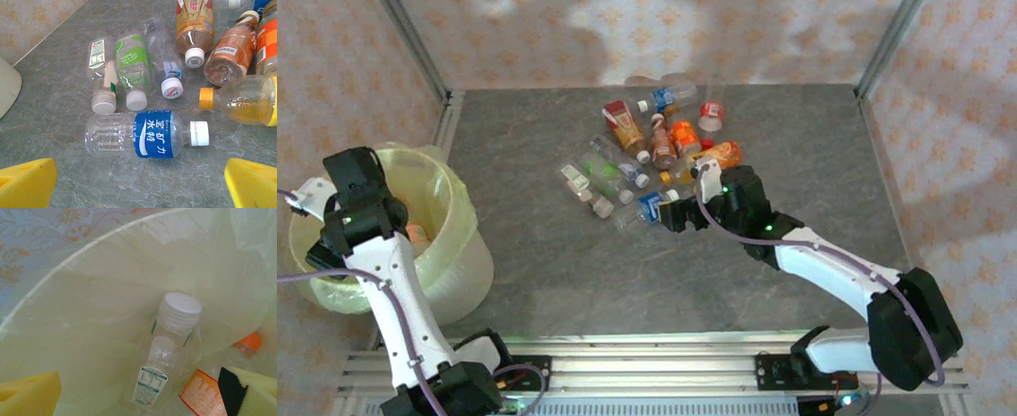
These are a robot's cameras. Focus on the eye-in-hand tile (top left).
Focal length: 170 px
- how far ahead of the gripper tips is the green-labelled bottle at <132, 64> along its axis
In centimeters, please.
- About 20.6 cm
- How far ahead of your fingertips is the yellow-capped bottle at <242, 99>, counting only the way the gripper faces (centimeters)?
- About 11.3 cm
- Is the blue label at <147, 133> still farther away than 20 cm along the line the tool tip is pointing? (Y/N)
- N
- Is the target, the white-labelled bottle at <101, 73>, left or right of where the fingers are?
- Left
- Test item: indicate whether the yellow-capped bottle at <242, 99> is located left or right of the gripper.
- Right
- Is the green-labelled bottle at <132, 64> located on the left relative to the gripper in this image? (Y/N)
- Y
